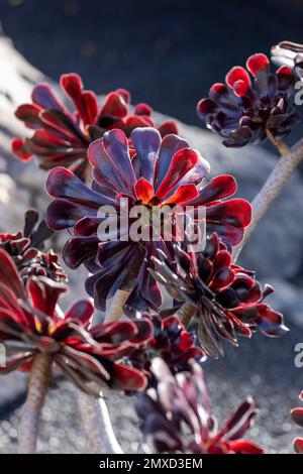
[request] I'm curious how wide the succulent rosette seen at 145,190 is. Give it in inches. Format: JSON
[reply] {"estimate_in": 5.6}
[request] Depth check: which is nearer the camera, the succulent rosette seen at 145,190 or the succulent plant cluster seen at 77,124? Format: JSON
[reply] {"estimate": "succulent rosette"}
[request] What is the real-world size of the succulent plant cluster seen at 77,124 at its longest, in inches? Format: JSON
[reply] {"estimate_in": 6.4}
